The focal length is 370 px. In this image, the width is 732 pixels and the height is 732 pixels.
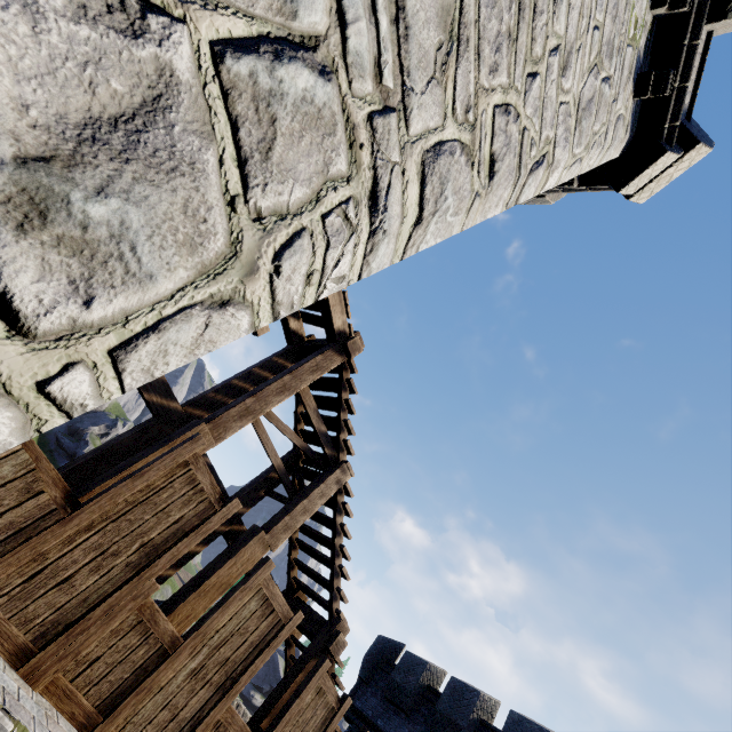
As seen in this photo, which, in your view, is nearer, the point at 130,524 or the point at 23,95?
the point at 23,95

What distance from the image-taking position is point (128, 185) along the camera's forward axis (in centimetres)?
107

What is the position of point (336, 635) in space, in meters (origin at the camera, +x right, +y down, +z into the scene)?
(-0.51, 4.75, 6.46)

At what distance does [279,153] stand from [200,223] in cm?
43

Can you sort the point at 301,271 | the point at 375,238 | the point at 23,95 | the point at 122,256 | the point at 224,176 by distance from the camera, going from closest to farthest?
1. the point at 23,95
2. the point at 122,256
3. the point at 224,176
4. the point at 301,271
5. the point at 375,238

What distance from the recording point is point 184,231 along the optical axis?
122 cm

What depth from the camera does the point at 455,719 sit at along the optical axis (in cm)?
1254

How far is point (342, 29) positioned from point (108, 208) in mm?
1202

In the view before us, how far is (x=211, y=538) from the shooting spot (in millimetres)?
6465

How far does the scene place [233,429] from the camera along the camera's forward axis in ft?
17.2

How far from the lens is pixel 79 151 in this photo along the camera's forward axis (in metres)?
0.97

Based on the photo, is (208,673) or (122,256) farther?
(208,673)

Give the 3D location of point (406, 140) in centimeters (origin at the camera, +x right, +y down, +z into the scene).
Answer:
(21, -119, 194)

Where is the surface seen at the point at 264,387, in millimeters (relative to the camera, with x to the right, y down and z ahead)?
(-1547, 323, 5594)

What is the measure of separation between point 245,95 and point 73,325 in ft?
3.09

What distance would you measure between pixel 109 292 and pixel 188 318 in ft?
0.88

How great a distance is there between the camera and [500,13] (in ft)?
7.60

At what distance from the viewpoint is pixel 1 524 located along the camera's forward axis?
310cm

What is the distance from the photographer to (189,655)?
4.19 meters

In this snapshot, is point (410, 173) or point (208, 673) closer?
point (410, 173)

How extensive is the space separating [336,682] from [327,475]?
3.64m

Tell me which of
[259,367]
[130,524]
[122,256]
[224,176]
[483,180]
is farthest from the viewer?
[259,367]

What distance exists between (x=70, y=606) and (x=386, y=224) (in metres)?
4.41
